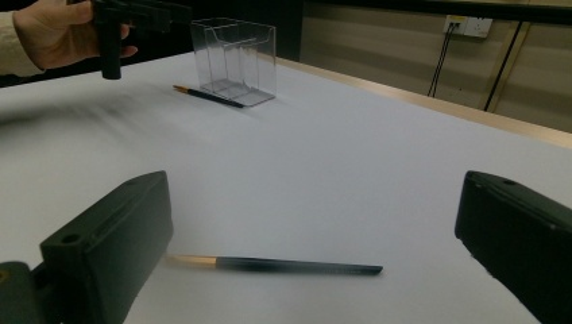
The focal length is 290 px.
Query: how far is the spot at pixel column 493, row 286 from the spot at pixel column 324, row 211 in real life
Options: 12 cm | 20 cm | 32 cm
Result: 12 cm
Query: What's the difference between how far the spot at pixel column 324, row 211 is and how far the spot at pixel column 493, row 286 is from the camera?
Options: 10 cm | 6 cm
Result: 6 cm
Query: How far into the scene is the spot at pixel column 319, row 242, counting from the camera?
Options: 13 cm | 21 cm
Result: 21 cm
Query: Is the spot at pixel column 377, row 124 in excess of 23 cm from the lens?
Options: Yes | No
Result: Yes
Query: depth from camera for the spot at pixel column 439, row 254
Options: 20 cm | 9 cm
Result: 20 cm
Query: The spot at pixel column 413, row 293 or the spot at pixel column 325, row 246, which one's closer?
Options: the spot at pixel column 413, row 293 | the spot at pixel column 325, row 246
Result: the spot at pixel column 413, row 293
